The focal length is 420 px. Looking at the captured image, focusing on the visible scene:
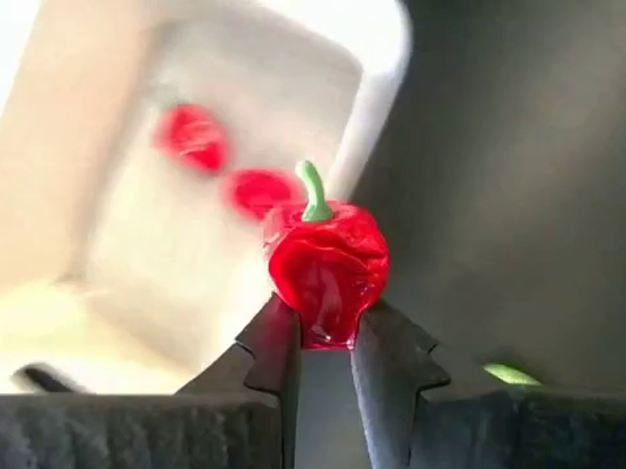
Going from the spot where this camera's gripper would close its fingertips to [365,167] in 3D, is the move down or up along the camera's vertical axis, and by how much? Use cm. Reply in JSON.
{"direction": "up", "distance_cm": 5.2}

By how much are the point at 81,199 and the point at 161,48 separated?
0.088m

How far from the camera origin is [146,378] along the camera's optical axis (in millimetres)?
207

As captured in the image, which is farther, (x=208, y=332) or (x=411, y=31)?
(x=208, y=332)

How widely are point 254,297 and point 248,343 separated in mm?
140

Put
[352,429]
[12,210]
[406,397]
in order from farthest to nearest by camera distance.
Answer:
[352,429] → [12,210] → [406,397]

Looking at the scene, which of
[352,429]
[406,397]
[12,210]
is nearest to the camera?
[406,397]

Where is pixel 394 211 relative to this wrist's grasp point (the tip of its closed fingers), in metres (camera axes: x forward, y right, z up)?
(0.089, 0.034, 0.031)

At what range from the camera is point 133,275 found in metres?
0.225

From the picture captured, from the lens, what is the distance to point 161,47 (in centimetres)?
21.2

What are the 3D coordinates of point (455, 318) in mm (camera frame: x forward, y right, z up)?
(195, 64, -38)

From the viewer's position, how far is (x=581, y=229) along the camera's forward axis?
182 millimetres

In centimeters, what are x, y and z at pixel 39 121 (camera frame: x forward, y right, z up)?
(17.1, -11.6, 4.8)

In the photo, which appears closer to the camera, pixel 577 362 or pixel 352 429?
pixel 577 362

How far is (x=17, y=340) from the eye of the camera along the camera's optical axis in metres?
0.188

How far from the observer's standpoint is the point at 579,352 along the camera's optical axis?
0.184 metres

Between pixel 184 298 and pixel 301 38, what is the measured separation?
14.0 cm

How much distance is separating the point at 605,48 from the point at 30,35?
227 millimetres

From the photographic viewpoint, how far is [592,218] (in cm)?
18.1

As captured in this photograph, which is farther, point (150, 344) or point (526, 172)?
point (150, 344)

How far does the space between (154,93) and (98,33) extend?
0.044m

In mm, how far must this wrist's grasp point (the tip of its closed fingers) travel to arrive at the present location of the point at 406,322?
29

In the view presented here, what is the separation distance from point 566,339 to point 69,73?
0.788 feet

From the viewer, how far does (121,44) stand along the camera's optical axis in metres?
0.191

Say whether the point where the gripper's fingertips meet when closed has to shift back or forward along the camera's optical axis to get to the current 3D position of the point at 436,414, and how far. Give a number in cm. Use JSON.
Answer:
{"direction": "back", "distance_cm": 5.4}

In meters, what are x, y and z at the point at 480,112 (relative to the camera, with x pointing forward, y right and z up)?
(0.189, 0.073, 0.053)

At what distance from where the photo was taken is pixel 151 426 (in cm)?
3.4
